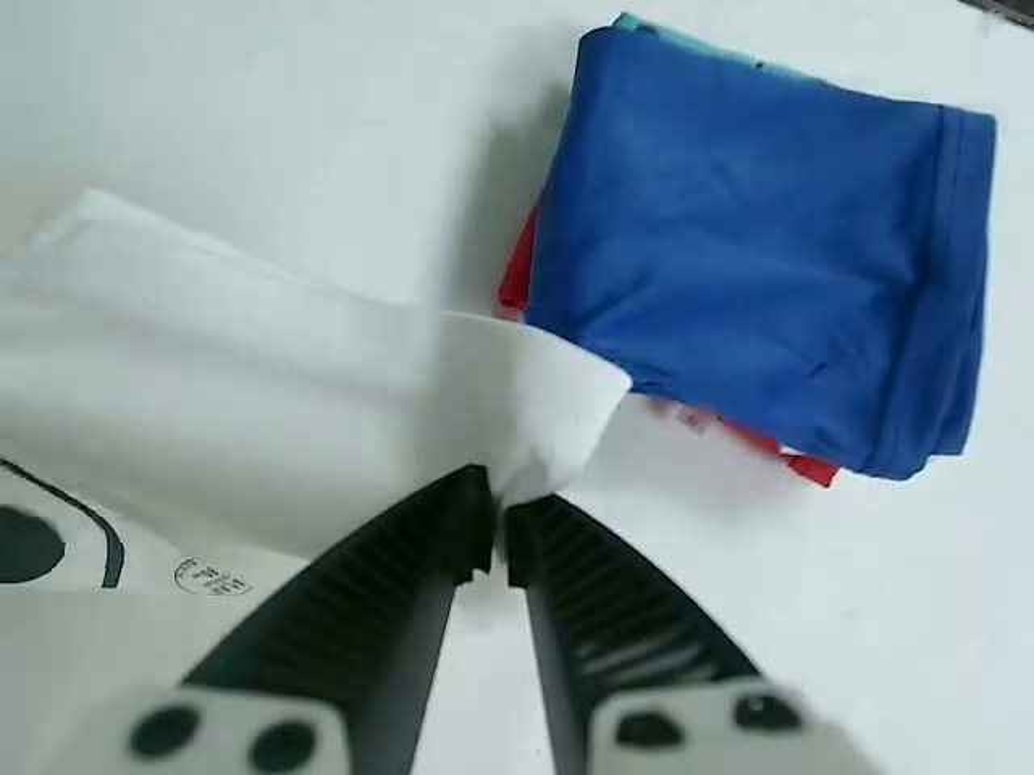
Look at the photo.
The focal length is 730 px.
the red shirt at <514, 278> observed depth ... 28.8 centimeters
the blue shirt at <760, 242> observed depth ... 26.6 centimeters
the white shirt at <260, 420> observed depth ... 16.9 centimeters
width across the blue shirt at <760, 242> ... 16.5 centimeters
